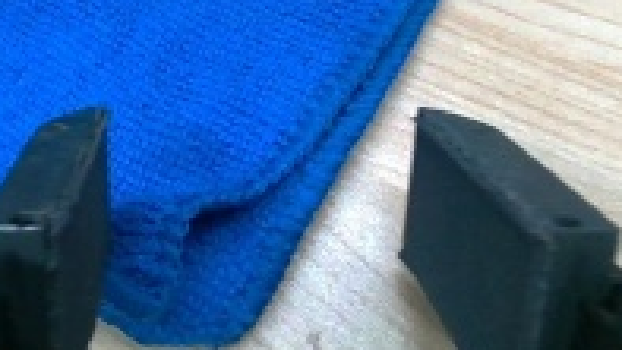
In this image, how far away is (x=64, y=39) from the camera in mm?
119

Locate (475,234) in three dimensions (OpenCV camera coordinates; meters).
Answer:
(0.018, 0.007, 0.083)

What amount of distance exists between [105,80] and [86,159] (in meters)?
0.037

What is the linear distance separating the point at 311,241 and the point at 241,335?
20 millimetres

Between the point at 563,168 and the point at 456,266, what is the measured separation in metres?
0.047

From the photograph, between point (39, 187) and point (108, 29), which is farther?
point (108, 29)

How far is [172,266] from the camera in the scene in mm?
96

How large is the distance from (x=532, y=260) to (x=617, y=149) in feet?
0.206

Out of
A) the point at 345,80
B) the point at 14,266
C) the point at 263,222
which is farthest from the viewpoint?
the point at 345,80

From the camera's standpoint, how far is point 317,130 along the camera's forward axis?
12.2 cm

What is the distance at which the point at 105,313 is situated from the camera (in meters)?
0.096

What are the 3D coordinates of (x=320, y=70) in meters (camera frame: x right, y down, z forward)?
(0.001, -0.019, 0.127)

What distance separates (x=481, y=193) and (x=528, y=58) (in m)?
0.062

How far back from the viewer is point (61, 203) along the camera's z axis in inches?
2.79

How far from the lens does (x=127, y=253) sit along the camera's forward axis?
0.097 metres

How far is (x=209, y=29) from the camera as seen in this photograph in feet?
0.425

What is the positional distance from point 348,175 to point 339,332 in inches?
1.08

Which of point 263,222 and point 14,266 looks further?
point 263,222

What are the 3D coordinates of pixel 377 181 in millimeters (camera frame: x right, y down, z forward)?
(11, 1, 124)

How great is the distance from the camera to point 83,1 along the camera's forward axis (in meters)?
0.124

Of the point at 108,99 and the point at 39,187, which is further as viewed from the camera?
the point at 108,99

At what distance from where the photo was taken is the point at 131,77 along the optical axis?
0.372 ft

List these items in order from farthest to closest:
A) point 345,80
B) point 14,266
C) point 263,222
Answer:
point 345,80 → point 263,222 → point 14,266
